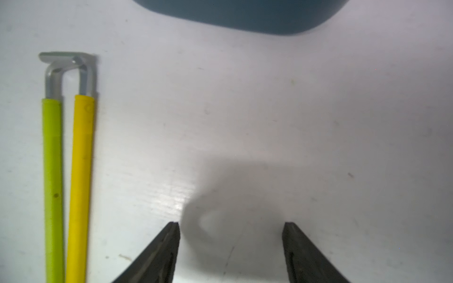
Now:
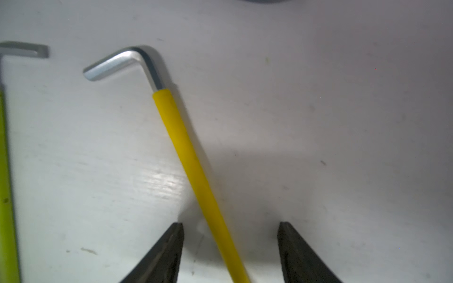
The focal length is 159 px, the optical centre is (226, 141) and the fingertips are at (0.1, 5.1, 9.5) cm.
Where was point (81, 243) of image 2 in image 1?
[119, 249]
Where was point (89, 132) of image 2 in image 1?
[136, 146]
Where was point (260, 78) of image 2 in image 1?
[286, 98]
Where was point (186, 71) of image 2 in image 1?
[220, 93]
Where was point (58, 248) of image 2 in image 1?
[98, 253]
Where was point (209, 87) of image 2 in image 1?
[240, 106]
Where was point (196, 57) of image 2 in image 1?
[229, 81]
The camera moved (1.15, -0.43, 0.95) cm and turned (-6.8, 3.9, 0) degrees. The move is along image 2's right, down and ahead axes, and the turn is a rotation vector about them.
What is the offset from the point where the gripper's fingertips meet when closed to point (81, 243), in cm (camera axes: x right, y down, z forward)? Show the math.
Same point in image 1: (119, 249)
Lens distortion: small
With the camera's turn undone = (119, 249) rotated by (6.8, -3.9, 0) degrees = (111, 228)
Shift in x = 111 - 81 = 30 px
Pixels from centre = 111 - 226 = -115 px
Depth = (focal length * move right - pixels from centre * move ahead) / shift = (159 * 1.15 - (-115) * 0.95) / 30 = (182.85 - (-109.25)) / 30 = 292.1 / 30 = 9.7 cm
Right of the camera ~ -8.9 cm
Down from the camera ~ 5.8 cm
Offset = (right, down, depth) - fingertips = (-8.9, 5.8, 9.7) - (0.1, 5.1, 9.5) = (-9.0, 0.7, 0.2) cm
Between the fingers? no
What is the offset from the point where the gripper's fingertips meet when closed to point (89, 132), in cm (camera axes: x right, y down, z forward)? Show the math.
Same point in image 1: (136, 146)
Lens distortion: small
With the camera's turn undone = (136, 146) rotated by (6.8, -3.9, 0) degrees = (121, 127)
Shift in x = 121 - 89 = 32 px
Pixels from centre = 121 - 226 = -105 px
Depth = (focal length * move right - pixels from centre * move ahead) / shift = (159 * 1.15 - (-105) * 0.95) / 32 = (182.85 - (-99.75)) / 32 = 282.6 / 32 = 8.8 cm
Right of the camera = (x - centre x) * depth / focal length = (89 - 226) * 8.8 / 159 = -7.6 cm
Down from the camera = (y - centre y) * depth / focal length = (132 - 141) * 8.8 / 159 = -0.5 cm
Offset = (right, down, depth) - fingertips = (-7.6, -0.5, 8.8) - (0.1, 5.1, 9.5) = (-7.7, -5.6, -0.7) cm
Between the fingers? no
